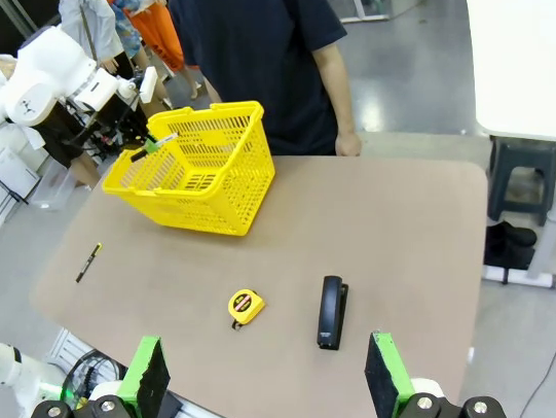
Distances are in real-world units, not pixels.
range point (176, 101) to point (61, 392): 297.6 cm
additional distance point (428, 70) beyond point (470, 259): 181.8 cm
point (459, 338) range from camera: 50.8 cm
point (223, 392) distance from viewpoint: 59.3 cm
